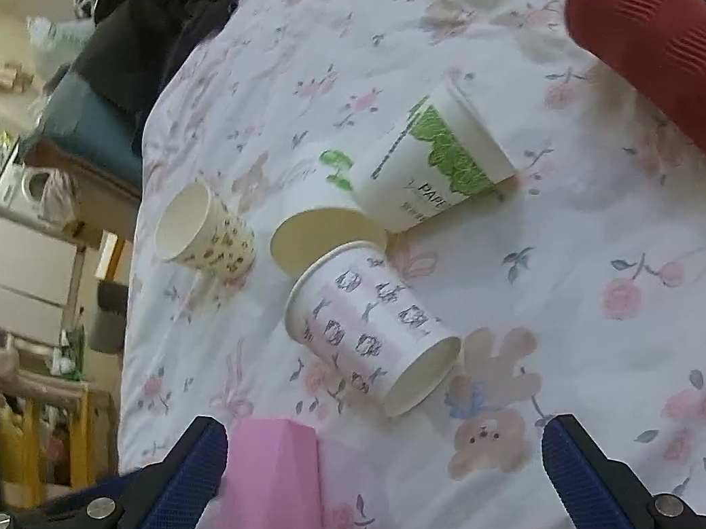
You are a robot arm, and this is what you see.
depth to the red ribbed cup at (629,11) (millimeters): 144
true width of the green-print cup at (440,158) (millimeters): 54
